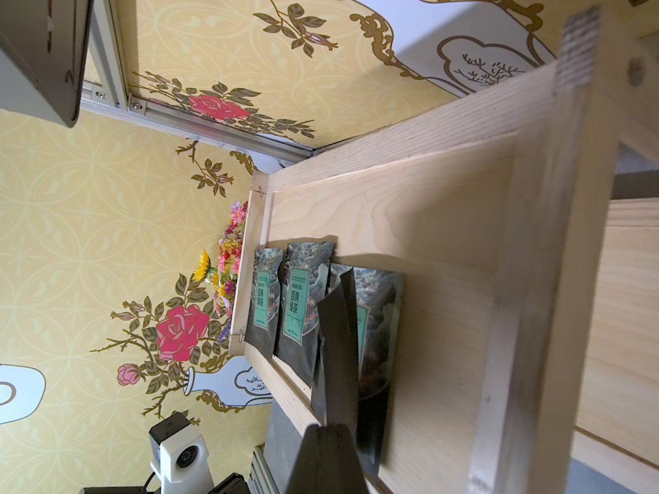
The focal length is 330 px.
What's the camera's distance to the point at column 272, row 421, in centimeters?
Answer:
79.0 cm
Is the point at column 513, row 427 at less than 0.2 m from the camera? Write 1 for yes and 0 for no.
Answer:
1
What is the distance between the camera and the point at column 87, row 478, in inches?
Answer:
26.8 in
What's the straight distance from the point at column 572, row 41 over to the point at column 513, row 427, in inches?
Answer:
3.9 in
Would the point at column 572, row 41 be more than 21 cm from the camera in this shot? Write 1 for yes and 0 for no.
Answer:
0
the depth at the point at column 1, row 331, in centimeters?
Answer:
59.7 cm
